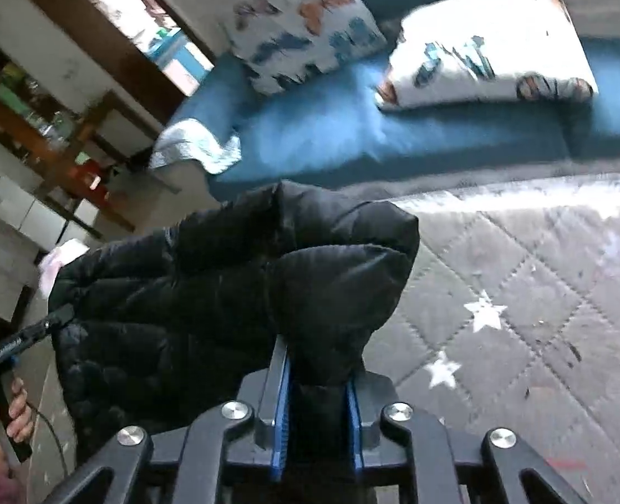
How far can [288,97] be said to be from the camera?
1086 mm

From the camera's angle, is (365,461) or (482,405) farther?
(482,405)

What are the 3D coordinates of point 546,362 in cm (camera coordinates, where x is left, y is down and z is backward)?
(-14.7, 6.9, -16.6)

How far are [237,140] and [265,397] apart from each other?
1.109 metres

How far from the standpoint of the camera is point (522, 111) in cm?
58.0

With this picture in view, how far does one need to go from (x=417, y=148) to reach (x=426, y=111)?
4.58 inches

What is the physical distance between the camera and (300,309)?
10.4 cm

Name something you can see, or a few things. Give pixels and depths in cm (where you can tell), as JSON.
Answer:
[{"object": "mattress", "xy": [563, 316], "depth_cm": 17.2}, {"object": "jacket", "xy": [230, 294]}]

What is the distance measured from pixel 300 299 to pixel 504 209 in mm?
199

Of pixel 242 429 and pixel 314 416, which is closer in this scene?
pixel 242 429

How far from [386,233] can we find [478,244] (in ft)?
0.474

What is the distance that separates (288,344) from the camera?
0.107 m

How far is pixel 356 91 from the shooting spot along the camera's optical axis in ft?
2.907

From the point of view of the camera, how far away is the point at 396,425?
73mm

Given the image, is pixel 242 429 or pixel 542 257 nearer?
pixel 242 429

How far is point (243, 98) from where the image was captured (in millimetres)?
1168

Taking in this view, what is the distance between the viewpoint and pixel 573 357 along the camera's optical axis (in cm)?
15.6

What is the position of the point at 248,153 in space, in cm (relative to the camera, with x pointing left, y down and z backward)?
(19.1, -30.2, -100.3)
